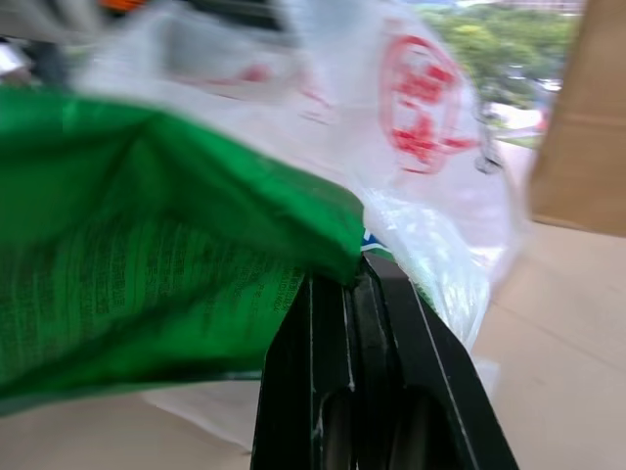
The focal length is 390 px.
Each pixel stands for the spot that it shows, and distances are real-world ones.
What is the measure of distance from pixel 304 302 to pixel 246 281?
34mm

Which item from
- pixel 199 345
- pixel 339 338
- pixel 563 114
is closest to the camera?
pixel 339 338

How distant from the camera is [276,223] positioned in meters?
0.073

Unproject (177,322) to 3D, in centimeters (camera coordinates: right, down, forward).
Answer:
(-3.5, 2.3, 10.2)

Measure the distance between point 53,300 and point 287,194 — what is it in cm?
6.4

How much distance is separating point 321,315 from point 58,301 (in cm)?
6.6

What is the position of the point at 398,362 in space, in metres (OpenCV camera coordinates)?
(0.015, 0.020, 0.062)

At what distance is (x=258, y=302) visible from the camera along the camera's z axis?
0.099 m

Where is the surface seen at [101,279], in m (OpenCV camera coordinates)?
(-0.050, 0.011, 0.092)

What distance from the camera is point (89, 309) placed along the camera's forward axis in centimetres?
9.4

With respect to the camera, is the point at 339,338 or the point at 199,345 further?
the point at 199,345

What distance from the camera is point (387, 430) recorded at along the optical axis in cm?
6.1

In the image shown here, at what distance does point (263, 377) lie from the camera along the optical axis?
0.061 meters

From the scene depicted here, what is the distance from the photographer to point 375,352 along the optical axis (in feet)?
0.211

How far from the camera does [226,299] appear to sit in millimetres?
99

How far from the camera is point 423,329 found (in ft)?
0.213

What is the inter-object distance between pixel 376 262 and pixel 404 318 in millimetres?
14

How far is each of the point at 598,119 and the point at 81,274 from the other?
1.368ft

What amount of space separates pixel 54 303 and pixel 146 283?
21mm

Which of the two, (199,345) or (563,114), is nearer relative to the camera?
(199,345)

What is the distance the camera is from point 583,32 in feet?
1.059

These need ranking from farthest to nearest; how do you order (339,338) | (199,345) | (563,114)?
(563,114) > (199,345) > (339,338)
